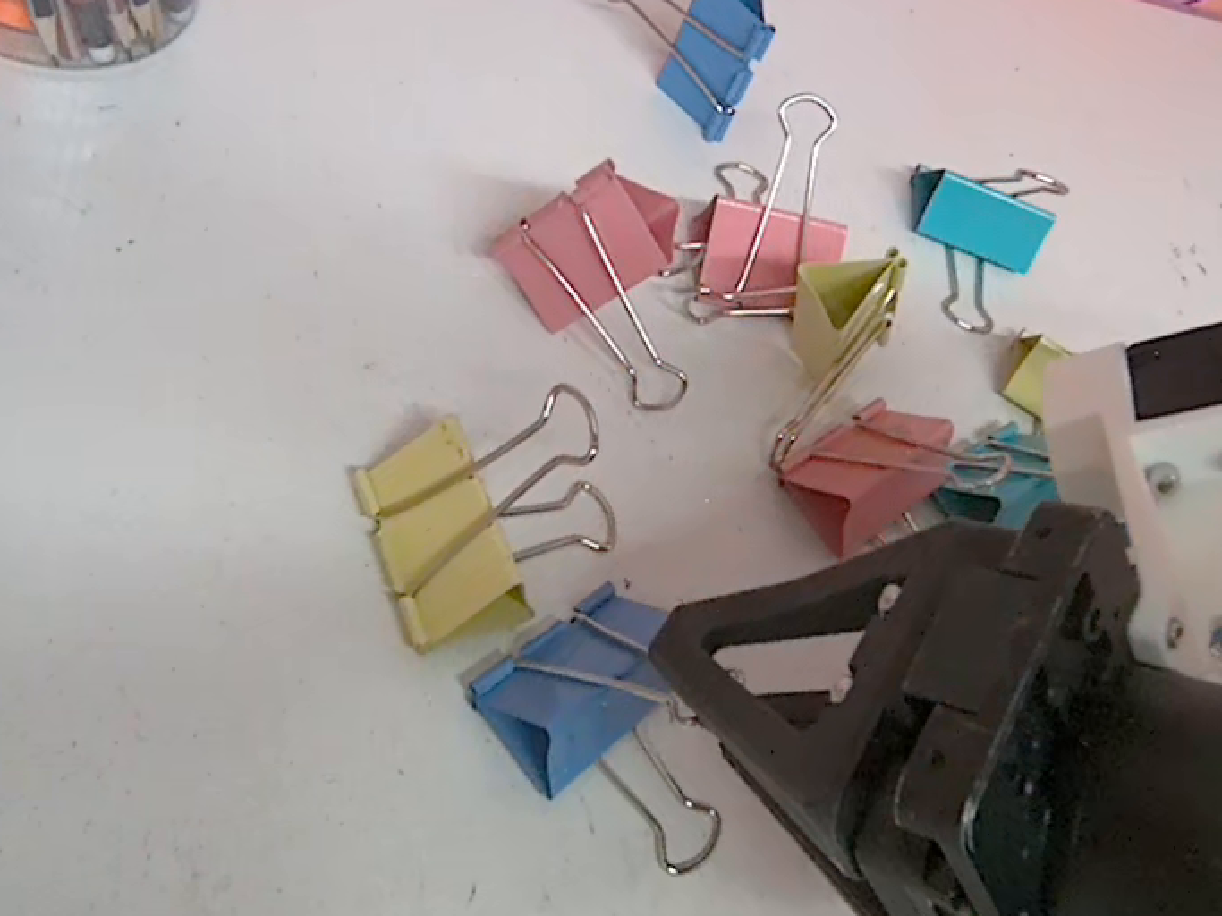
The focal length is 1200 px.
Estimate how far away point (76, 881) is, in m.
0.26
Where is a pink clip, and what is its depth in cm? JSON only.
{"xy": [611, 213], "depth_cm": 35.1}
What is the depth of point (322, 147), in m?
0.39
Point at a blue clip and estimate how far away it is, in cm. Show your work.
Pixel: (564, 712)
Endpoints: (504, 742), (663, 621)
Size in pixels = sqrt((663 - 504)^2 + (742 - 621)^2) = 200 px
Real size ≈ 5.1 cm
Depth = focal length * real size / size in pixels = 1200 * 5.1 / 200 = 30.6 cm
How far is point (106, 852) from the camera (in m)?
0.26
